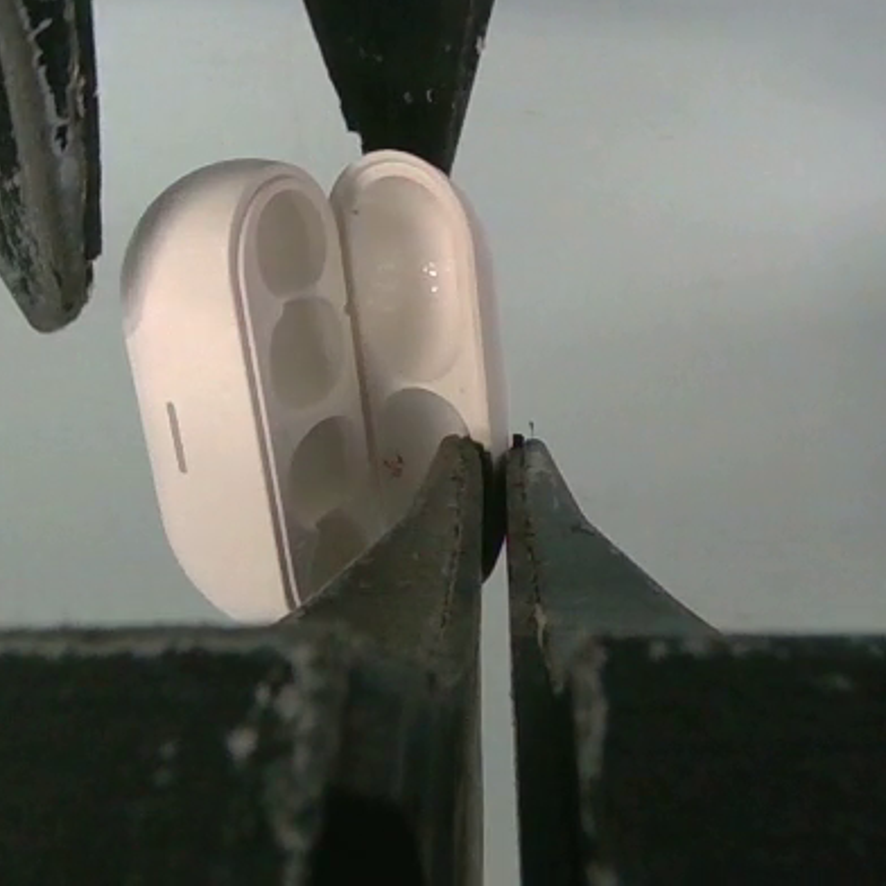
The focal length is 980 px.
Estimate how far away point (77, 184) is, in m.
0.110
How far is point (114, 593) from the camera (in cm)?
36.4
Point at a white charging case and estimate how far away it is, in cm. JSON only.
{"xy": [310, 299], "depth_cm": 13.1}
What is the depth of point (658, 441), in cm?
43.1
